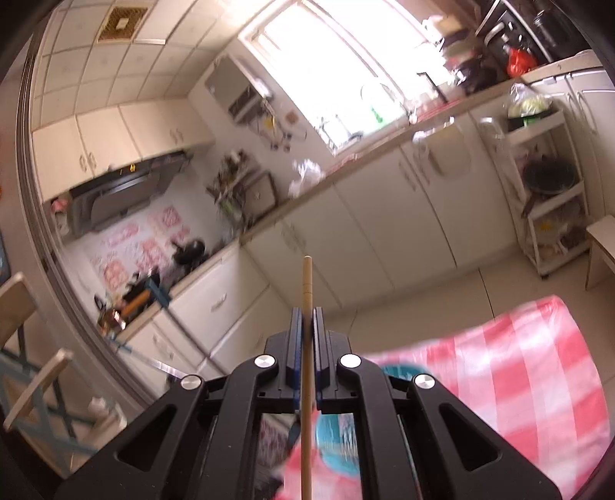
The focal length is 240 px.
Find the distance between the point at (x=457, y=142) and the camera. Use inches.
27.1 in
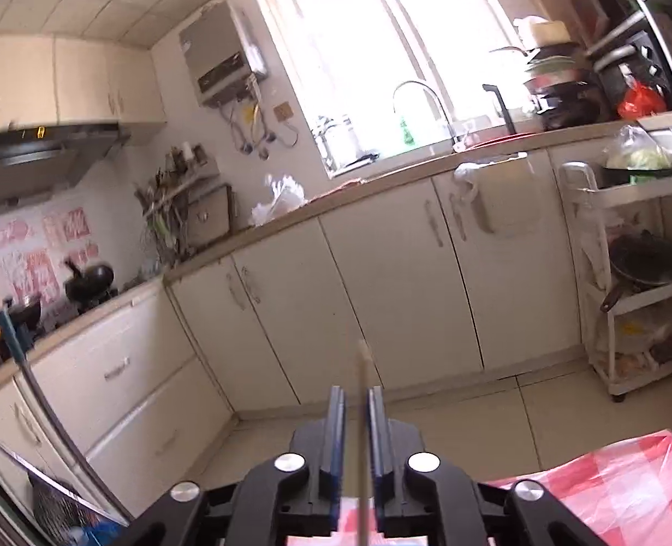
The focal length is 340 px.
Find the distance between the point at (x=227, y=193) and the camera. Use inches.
66.1 in
